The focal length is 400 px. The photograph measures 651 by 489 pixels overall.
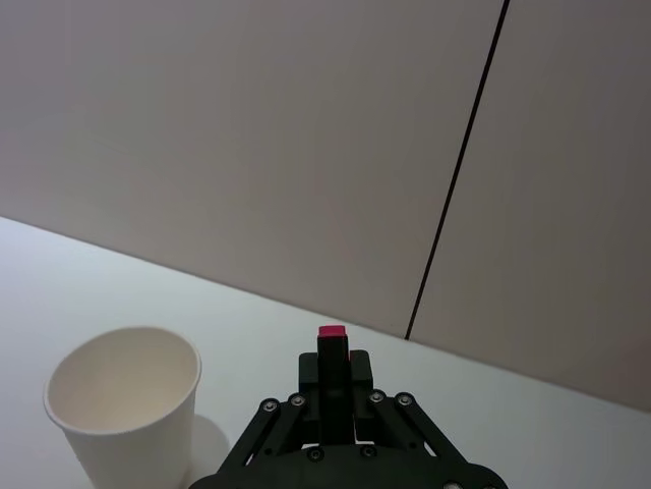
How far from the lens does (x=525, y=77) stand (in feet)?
1.042

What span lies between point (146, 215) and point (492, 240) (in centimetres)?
40.5

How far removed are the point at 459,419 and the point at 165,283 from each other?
369 millimetres

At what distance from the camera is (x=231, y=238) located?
48.3cm

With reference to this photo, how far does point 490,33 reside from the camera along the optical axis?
311mm

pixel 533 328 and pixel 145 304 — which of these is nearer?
pixel 533 328

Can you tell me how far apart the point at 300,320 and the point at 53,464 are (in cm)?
26.1

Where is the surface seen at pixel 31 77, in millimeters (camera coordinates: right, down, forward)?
(-336, -193, 458)

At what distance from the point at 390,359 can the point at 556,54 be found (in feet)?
1.054

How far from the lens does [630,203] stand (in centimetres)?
33.3

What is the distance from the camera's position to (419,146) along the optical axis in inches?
14.50

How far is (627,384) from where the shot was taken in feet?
1.353

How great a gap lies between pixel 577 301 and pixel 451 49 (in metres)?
0.266

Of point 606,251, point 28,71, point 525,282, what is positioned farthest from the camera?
point 28,71

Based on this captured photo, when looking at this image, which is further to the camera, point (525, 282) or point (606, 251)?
point (525, 282)

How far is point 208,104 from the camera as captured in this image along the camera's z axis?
0.411 meters

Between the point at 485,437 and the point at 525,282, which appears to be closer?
the point at 485,437

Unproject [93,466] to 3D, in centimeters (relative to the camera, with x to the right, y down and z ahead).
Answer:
(-14.0, 13.5, 24.3)

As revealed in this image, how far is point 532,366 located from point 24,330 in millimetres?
543

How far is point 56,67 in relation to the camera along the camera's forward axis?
1.450 feet

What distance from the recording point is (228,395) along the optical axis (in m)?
0.375

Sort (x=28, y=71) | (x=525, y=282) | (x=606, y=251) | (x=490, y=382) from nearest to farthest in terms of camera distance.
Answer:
(x=606, y=251)
(x=525, y=282)
(x=490, y=382)
(x=28, y=71)

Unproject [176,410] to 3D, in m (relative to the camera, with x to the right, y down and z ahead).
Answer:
(-0.086, 0.097, 0.233)
